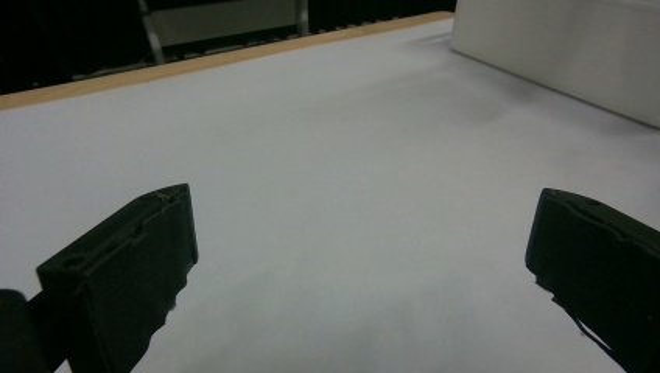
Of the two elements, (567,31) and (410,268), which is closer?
(410,268)

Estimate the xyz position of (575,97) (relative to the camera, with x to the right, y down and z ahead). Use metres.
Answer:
(0.258, -0.095, 0.354)

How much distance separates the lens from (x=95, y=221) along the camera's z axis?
0.709ft

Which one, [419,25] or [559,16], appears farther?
[419,25]

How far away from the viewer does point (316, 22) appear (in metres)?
2.298

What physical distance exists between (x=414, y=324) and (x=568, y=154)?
21.4 centimetres

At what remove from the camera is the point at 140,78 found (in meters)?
0.425

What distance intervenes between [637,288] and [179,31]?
5.993ft

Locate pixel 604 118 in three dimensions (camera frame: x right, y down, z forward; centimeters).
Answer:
(26.6, -6.6, 32.5)

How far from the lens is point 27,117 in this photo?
31.1 cm

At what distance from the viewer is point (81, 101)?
335 mm

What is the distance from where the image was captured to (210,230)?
0.696ft

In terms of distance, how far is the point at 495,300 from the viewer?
0.588ft

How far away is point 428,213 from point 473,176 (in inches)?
2.33

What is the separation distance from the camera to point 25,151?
0.271 meters

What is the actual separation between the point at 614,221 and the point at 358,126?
0.249 metres

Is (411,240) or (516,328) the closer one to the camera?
(516,328)

